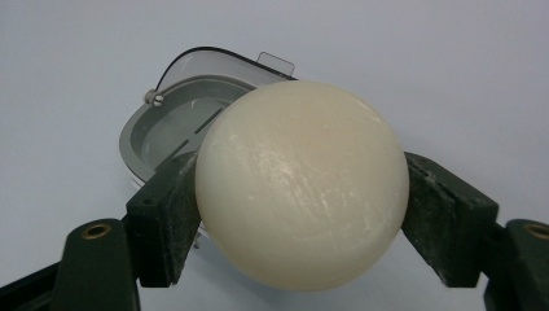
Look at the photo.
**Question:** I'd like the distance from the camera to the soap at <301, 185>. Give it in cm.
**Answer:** approx. 7.3 centimeters

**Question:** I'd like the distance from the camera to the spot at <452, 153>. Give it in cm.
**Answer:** approx. 17.9 centimeters

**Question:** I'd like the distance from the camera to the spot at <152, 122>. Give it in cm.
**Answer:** approx. 16.5 centimeters

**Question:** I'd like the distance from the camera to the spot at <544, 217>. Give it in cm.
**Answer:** approx. 15.9 centimeters

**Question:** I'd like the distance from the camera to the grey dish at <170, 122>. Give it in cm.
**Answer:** approx. 16.9 centimeters

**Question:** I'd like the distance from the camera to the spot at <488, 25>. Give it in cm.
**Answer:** approx. 21.8 centimeters

